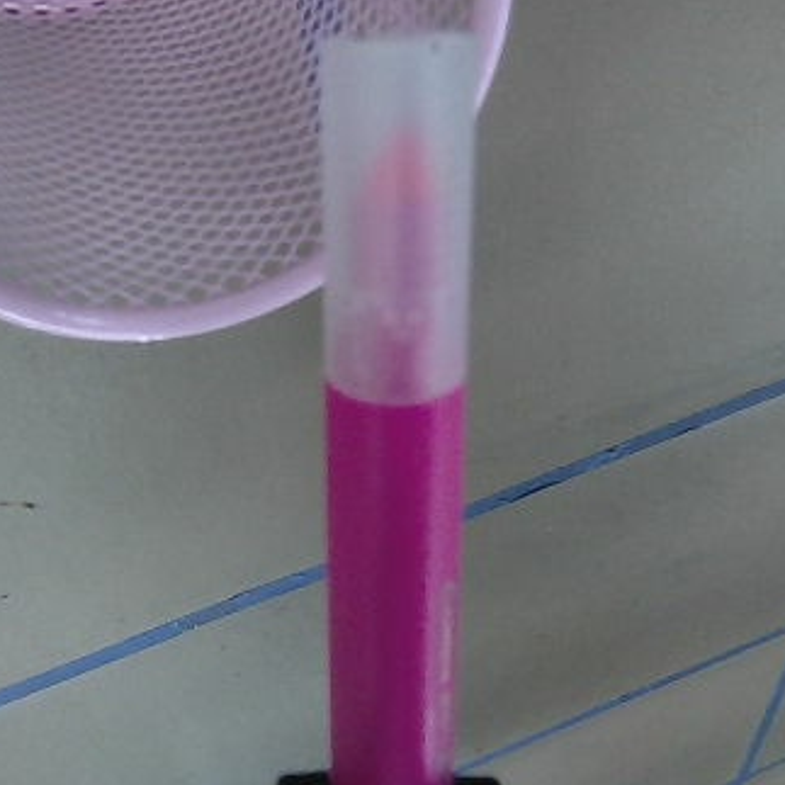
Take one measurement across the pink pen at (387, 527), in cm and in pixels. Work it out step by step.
Real span ≈ 1.5 cm
Opposite edges: (329, 527), (460, 527)
Apparent span = 460 - 329 = 131 px
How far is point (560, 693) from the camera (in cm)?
58.2
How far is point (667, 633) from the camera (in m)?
0.573
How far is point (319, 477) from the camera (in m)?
0.377
